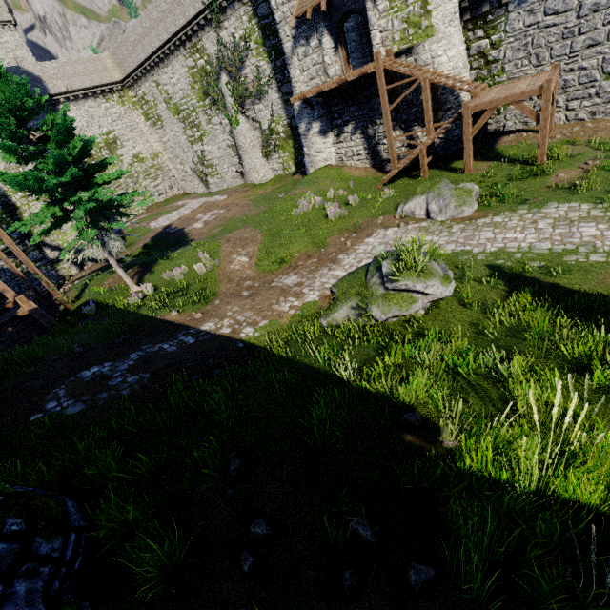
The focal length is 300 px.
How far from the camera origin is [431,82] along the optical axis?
17078 millimetres

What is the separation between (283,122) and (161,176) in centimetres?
2032

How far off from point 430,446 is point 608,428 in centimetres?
254

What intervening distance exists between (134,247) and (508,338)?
92.5 feet

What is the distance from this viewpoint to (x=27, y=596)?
3.62m

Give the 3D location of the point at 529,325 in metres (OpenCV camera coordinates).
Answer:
(5.27, 0.48, 7.16)

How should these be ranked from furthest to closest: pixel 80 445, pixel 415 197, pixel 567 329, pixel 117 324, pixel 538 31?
pixel 538 31
pixel 415 197
pixel 117 324
pixel 567 329
pixel 80 445

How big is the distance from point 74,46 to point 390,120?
97328mm

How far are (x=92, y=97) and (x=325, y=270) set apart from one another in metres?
37.8

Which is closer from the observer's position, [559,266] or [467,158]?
[559,266]

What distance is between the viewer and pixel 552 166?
1284 cm

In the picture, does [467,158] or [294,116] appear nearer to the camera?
[467,158]

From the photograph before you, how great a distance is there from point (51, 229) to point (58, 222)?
44 cm

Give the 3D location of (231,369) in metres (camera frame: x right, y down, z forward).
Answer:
(-2.12, 1.85, 8.76)

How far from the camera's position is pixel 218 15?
24.3m

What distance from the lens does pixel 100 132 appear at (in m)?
34.2

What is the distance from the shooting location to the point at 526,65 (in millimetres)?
16250

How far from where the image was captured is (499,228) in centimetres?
1123

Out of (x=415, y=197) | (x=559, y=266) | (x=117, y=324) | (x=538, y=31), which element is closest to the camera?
(x=559, y=266)

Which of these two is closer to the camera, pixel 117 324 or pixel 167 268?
pixel 117 324

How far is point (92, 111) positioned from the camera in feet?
110

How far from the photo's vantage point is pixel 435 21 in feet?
52.1

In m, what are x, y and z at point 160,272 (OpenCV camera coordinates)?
(-8.48, -1.93, 17.92)
